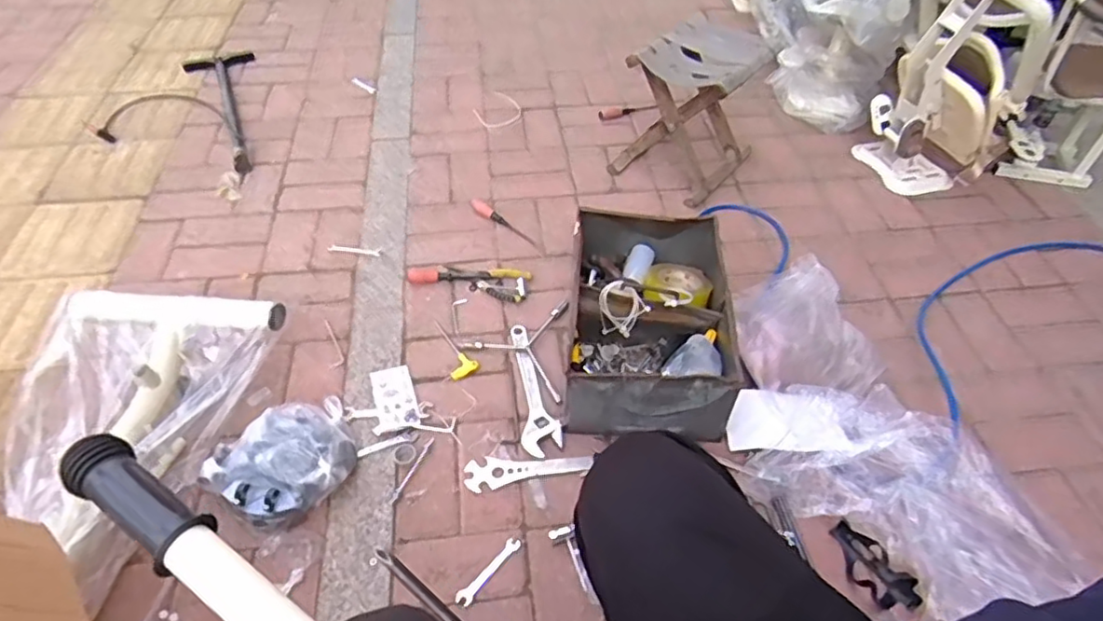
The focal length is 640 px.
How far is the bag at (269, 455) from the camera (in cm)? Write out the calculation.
Opposite edges: (212, 492), (338, 397)
Actual span across the line of sight: about 25.0 cm
Span in the image = sqrt((338 - 212)^2 + (492 - 397)^2) = 158 px
Depth = focal length * actual span / span in the image = 640 * 25.0 / 158 = 101.3 cm
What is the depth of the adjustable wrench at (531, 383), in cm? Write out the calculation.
Opposite edges: (523, 325), (537, 458)
Actual span across the line of sight: about 24.5 cm
Span in the image = sqrt((537 - 523)^2 + (458 - 325)^2) = 134 px
Depth = focal length * actual span / span in the image = 640 * 24.5 / 134 = 117.0 cm
